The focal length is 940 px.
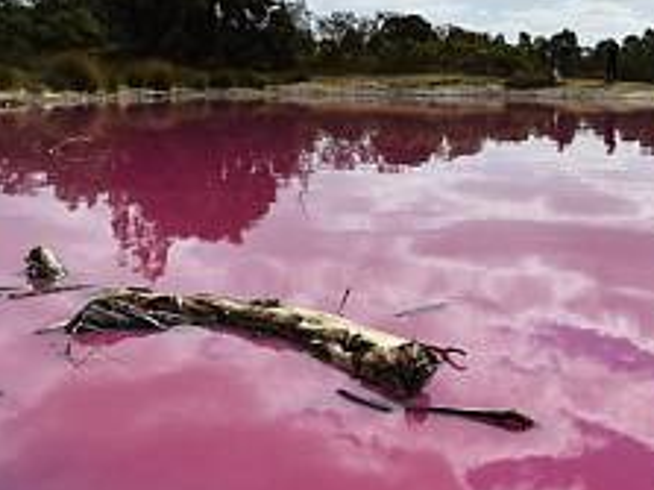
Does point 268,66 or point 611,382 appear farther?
point 268,66

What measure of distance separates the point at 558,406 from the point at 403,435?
1167 millimetres

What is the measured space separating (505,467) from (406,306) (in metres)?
3.48

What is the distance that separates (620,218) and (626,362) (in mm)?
6962

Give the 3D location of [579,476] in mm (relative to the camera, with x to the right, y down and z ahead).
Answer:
(1497, 1379, 5414)

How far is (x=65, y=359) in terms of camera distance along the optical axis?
7754 millimetres

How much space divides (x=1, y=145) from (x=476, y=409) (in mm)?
19870

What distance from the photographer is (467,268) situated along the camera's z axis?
10.6 meters

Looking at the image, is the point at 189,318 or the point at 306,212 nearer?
the point at 189,318

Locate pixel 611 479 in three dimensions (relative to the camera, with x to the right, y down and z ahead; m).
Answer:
(1.68, 1.39, 5.36)

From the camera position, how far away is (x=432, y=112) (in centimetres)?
4354

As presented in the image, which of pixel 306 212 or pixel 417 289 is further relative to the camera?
pixel 306 212

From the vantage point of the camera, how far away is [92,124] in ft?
101

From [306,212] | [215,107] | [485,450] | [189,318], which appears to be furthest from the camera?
[215,107]

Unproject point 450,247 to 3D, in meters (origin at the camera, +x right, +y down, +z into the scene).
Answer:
(1.56, 0.03, 11.70)

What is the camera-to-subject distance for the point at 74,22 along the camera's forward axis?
62.3m

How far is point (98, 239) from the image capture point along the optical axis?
40.6 feet

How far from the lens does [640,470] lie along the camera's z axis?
214 inches

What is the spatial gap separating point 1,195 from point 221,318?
8.65 m

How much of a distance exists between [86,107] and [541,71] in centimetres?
4650

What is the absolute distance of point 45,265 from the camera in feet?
33.2

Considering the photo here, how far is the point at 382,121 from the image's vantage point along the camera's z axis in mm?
36458

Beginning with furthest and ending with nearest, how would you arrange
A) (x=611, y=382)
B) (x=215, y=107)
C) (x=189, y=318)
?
(x=215, y=107) → (x=189, y=318) → (x=611, y=382)
